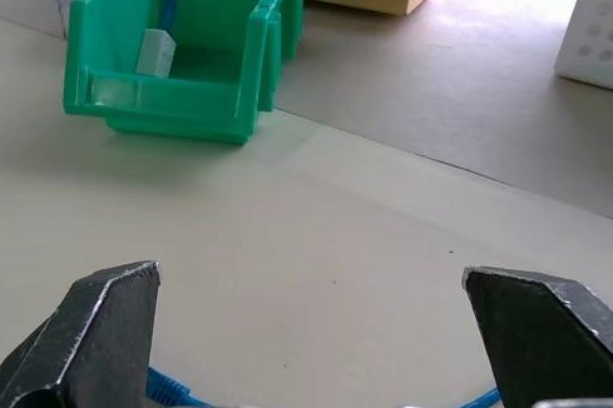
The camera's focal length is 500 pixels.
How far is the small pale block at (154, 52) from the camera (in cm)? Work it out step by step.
Real size: about 2.3 cm
Endpoints: (140, 49), (172, 56)
Size in the image = sqrt((172 - 140)^2 + (56 - 49)^2) = 33 px
Distance from the camera = focal length * real size / size in the image = 500 * 2.3 / 33 = 34.8 cm
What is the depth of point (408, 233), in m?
0.270
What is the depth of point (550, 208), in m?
0.286
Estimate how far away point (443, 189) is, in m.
0.298
